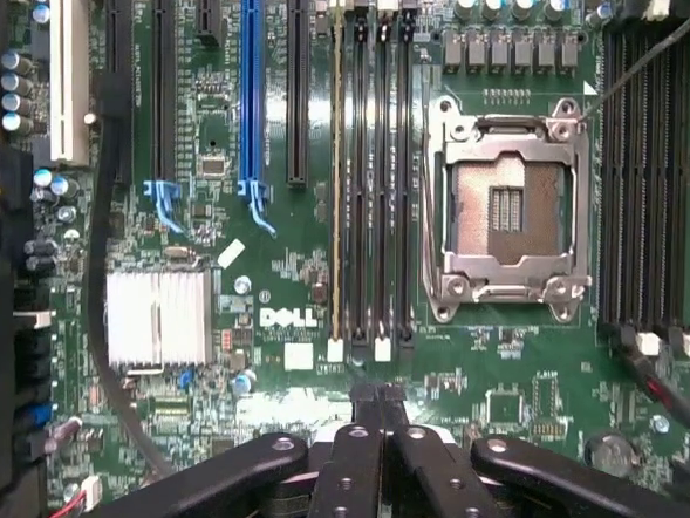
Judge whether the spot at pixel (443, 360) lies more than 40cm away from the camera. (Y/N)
N

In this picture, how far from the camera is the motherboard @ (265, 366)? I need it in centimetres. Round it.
Its depth is about 22cm.

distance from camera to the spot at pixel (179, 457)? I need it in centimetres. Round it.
Roughly 22cm.

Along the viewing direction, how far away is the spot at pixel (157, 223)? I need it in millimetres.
The depth is 216mm.

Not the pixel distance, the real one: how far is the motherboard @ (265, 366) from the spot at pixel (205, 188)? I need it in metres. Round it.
I get 0.09m.

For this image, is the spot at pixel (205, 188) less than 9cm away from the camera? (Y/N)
N

